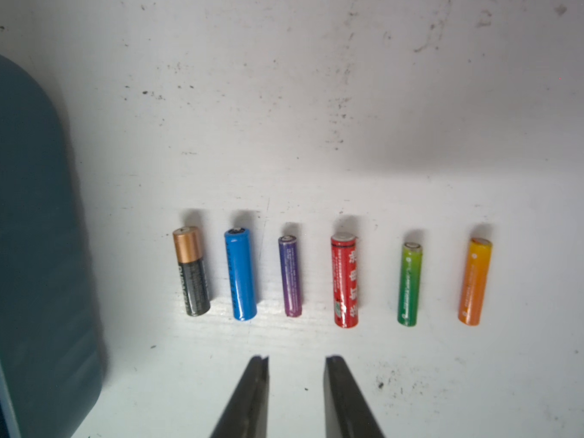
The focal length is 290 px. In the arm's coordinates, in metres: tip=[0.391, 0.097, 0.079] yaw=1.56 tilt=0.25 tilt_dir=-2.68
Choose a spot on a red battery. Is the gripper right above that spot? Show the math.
Red battery: at (344, 253)
Where the gripper would land: (305, 271)
Error right in the image: about 0.021 m
Error up in the image: about 0.016 m
Image right, in the arm's axes = (cos(yaw), sin(yaw)) = (cos(1.56), sin(1.56)) = (0.011, 1.000)
Image up, in the arm's axes = (-sin(yaw), cos(yaw)) = (-1.000, 0.011)
Move = error right * image right + error up * image up = 0.021 * (0.011, 1.000) + 0.016 * (-1.000, 0.011) = (-0.016, 0.021) m
Target = tip + move = (0.391, 0.097) + (-0.016, 0.021) = (0.375, 0.118) m
Length of the move = sqrt((-0.016)^2 + 0.021^2) = 0.026 m
Lined up (within 0.02 m)? 0.026 >= 0.02, so no
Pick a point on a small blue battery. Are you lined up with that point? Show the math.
Small blue battery: at (238, 249)
Where the gripper would land: (305, 271)
Error right in the image: about -0.035 m
Error up in the image: about 0.015 m
Image right, in the arm's axes = (cos(yaw), sin(yaw)) = (cos(1.56), sin(1.56)) = (0.011, 1.000)
Image up, in the arm's axes = (-sin(yaw), cos(yaw)) = (-1.000, 0.011)
Move = error right * image right + error up * image up = -0.035 * (0.011, 1.000) + 0.015 * (-1.000, 0.011) = (-0.015, -0.035) m
Target = tip + move = (0.391, 0.097) + (-0.015, -0.035) = (0.376, 0.062) m
Length of the move = sqrt((-0.015)^2 + (-0.035)^2) = 0.038 m
Lined up (within 0.02 m)? 0.038 >= 0.02, so no
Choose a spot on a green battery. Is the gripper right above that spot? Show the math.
Green battery: at (413, 251)
Where the gripper would land: (305, 271)
Error right in the image: about 0.056 m
Error up in the image: about 0.017 m
Image right, in the arm's axes = (cos(yaw), sin(yaw)) = (cos(1.56), sin(1.56)) = (0.011, 1.000)
Image up, in the arm's axes = (-sin(yaw), cos(yaw)) = (-1.000, 0.011)
Move = error right * image right + error up * image up = 0.056 * (0.011, 1.000) + 0.017 * (-1.000, 0.011) = (-0.016, 0.056) m
Target = tip + move = (0.391, 0.097) + (-0.016, 0.056) = (0.375, 0.153) m
Length of the move = sqrt((-0.016)^2 + 0.056^2) = 0.058 m
Lined up (within 0.02 m)? 0.058 >= 0.02, so no
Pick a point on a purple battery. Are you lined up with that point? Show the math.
Purple battery: at (287, 243)
Where the gripper would land: (305, 271)
Error right in the image: about -0.009 m
Error up in the image: about 0.019 m
Image right, in the arm's axes = (cos(yaw), sin(yaw)) = (cos(1.56), sin(1.56)) = (0.011, 1.000)
Image up, in the arm's axes = (-sin(yaw), cos(yaw)) = (-1.000, 0.011)
Move = error right * image right + error up * image up = -0.009 * (0.011, 1.000) + 0.019 * (-1.000, 0.011) = (-0.019, -0.009) m
Target = tip + move = (0.391, 0.097) + (-0.019, -0.009) = (0.372, 0.088) m
Length of the move = sqrt((-0.019)^2 + (-0.009)^2) = 0.021 m
Lined up (within 0.02 m)? 0.021 >= 0.02, so no
